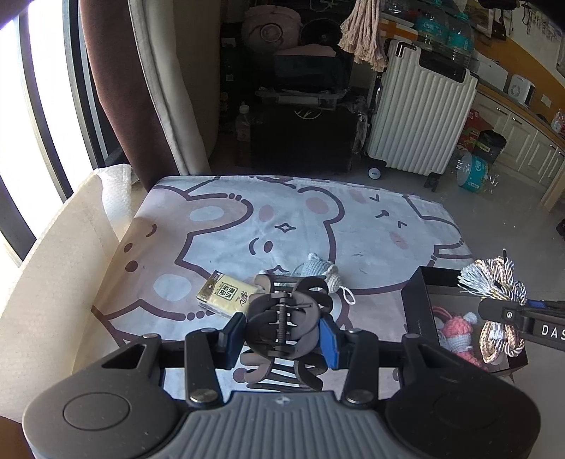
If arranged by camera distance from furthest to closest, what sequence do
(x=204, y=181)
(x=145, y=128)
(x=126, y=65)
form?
(x=204, y=181), (x=145, y=128), (x=126, y=65)

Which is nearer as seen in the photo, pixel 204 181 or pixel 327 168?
pixel 204 181

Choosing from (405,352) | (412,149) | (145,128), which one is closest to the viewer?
(405,352)

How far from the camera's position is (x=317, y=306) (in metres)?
0.144

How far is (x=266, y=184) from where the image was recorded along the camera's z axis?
0.543 metres

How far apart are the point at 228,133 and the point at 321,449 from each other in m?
1.028

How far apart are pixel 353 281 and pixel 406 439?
37.7 cm

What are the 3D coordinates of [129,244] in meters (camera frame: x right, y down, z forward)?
(-0.282, -0.025, 0.431)

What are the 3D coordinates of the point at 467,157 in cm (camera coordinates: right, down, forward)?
(85.9, -46.7, 93.2)

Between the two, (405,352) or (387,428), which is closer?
(387,428)

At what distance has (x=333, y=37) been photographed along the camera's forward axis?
0.905 metres

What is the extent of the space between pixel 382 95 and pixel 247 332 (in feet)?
2.885

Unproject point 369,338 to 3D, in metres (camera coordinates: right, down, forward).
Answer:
(0.034, 0.031, 0.094)

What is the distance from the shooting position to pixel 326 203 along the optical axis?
1.724 feet

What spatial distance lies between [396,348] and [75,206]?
42.2 cm

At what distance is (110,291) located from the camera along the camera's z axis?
14.47 inches

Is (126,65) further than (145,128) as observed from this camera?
No

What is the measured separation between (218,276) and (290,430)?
33.1 centimetres

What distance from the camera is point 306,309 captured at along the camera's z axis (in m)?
0.146

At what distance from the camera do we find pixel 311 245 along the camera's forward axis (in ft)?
1.475

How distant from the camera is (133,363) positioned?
0.077m

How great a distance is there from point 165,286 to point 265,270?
15.9cm

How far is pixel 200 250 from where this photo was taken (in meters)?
0.429
